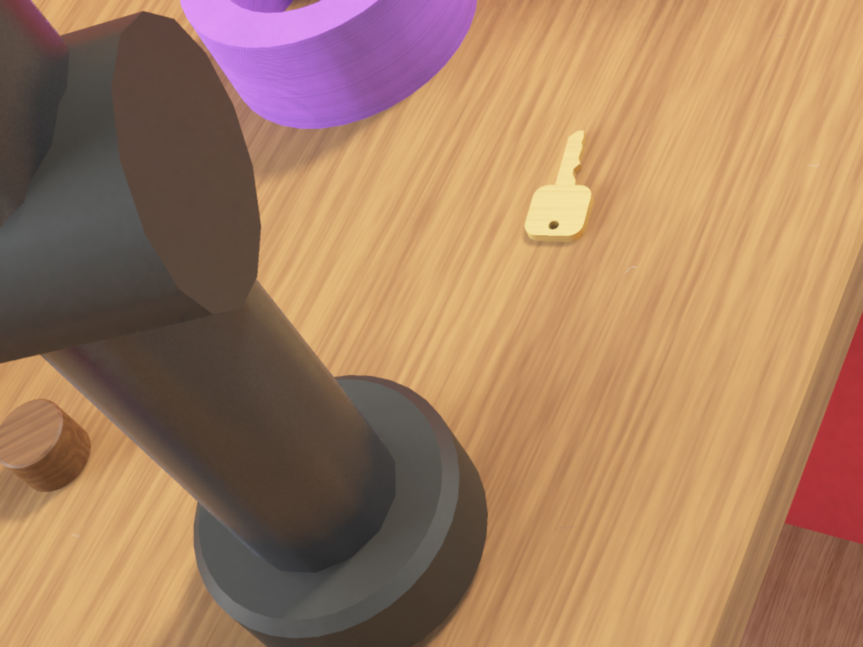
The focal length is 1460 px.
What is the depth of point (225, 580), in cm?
43.9
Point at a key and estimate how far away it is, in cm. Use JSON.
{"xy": [562, 200], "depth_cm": 51.4}
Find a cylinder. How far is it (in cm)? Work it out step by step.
Position in the image: (43, 446)
Edges: (8, 415), (76, 476)
Apparent size = √((76 − 8)² + (476 − 415)²) = 91 px
True size ≈ 3.3 cm
Distance = focal length × true size ÷ apparent size = 1460 × 3.3 ÷ 91 = 52.9 cm
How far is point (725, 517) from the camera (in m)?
0.432
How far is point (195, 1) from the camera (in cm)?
57.7
